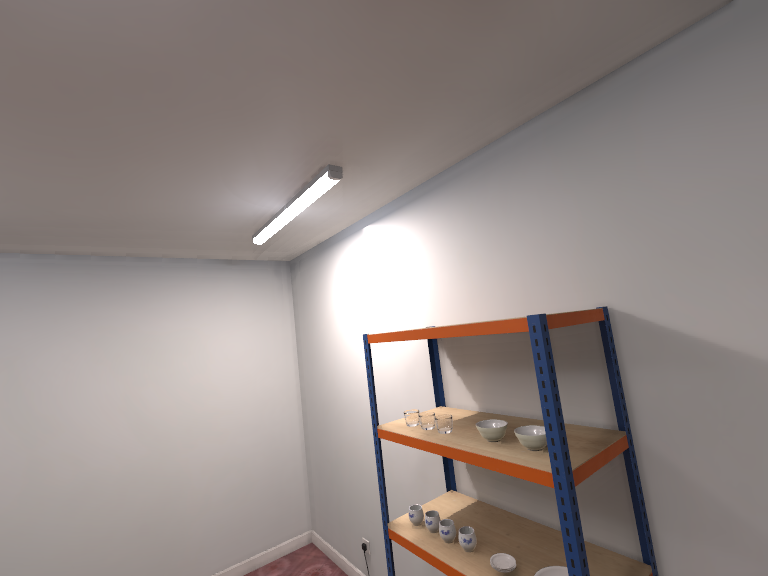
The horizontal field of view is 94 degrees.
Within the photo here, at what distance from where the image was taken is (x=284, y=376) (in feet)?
10.945

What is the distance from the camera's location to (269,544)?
9.927 ft

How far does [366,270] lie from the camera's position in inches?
97.29

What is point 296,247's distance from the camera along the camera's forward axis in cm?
307.2

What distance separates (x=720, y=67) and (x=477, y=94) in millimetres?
680

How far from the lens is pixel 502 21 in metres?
0.976

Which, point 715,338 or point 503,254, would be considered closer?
point 715,338

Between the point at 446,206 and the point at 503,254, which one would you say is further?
the point at 446,206

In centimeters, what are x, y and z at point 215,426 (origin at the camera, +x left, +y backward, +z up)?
(138.3, -293.3, -113.7)

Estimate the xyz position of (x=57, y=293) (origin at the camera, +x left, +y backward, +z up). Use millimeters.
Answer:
(2279, -2493, -38)

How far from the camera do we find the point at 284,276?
3.498 meters

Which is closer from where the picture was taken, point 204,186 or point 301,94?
point 301,94

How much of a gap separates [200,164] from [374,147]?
754mm

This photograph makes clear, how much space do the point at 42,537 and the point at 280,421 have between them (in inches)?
63.43

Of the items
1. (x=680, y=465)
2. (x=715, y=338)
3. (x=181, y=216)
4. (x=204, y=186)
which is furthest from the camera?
(x=181, y=216)

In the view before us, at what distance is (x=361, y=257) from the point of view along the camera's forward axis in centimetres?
251.8

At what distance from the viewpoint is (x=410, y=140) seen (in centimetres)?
153.9

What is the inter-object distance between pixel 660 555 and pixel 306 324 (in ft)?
8.873

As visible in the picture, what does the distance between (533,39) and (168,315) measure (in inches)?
117.45

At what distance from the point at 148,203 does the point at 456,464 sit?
2.098m

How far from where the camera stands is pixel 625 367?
122.2cm

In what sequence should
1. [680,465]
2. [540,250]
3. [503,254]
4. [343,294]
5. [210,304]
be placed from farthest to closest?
[210,304]
[343,294]
[503,254]
[540,250]
[680,465]

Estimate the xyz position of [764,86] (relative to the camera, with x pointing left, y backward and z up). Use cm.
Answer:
(-101.2, -95.0, 53.6)
